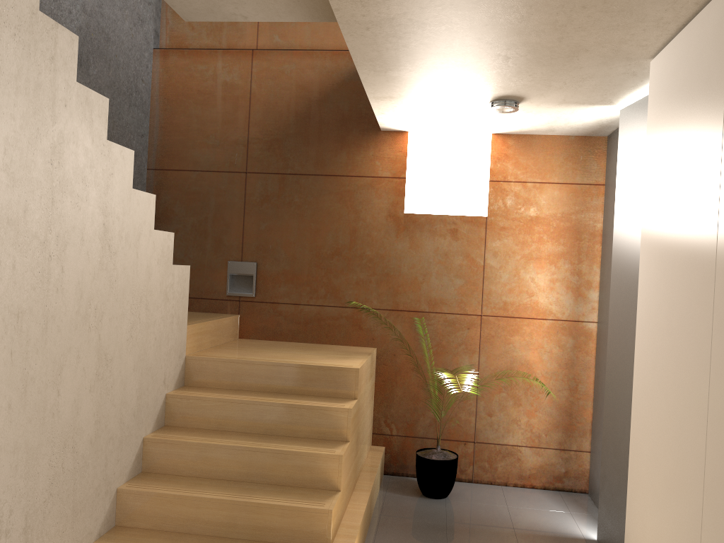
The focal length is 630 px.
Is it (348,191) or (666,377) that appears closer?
(666,377)

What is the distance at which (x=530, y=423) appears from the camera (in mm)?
4477

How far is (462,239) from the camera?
454 centimetres

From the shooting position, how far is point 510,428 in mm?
4495

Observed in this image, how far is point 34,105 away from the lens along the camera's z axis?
2.26 meters

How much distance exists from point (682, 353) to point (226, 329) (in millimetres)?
3037

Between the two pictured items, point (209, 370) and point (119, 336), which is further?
point (209, 370)

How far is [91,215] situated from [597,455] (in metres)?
3.49

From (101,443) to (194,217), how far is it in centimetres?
228

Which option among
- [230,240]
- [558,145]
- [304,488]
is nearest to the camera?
[304,488]

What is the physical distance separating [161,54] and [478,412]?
3606 mm

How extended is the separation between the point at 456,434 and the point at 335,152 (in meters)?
2.25

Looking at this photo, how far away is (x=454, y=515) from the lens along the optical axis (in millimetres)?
3898

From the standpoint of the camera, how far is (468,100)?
145 inches

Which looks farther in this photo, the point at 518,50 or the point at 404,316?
the point at 404,316

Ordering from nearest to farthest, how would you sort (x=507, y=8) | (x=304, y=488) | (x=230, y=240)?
(x=507, y=8)
(x=304, y=488)
(x=230, y=240)

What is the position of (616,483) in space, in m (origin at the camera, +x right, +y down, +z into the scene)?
(1.39, 1.16, 3.44)

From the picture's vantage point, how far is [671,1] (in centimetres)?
227

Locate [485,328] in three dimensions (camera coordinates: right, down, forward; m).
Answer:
(0.89, 0.41, 4.52)

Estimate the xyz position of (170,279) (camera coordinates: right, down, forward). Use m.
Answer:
(-1.06, 0.05, 3.48)

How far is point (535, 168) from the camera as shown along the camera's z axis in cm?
448

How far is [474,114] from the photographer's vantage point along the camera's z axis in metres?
4.00

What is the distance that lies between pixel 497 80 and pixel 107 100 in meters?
1.92
